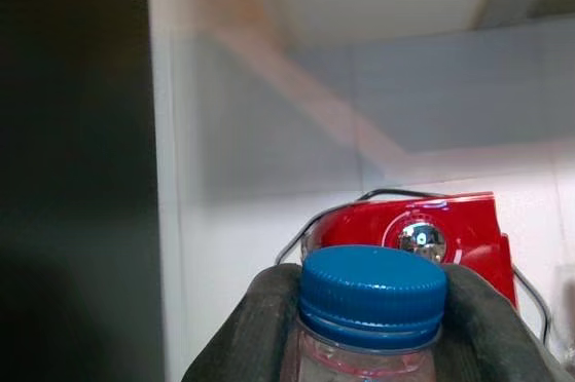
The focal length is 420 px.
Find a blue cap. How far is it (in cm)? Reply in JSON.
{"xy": [368, 297], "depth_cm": 7.4}
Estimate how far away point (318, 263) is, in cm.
8.2
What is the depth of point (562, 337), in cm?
58.8
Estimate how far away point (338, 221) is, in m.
0.431
